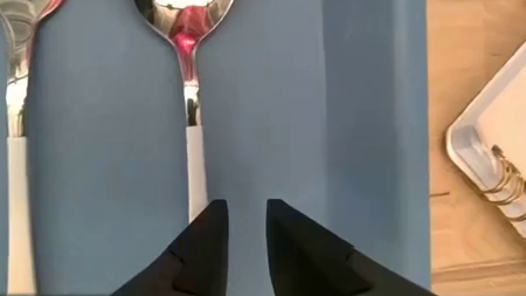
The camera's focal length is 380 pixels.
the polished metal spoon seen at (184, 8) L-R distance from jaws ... left 0.019 metres
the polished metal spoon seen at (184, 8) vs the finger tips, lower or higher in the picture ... higher
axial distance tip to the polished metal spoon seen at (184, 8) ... 0.016 metres
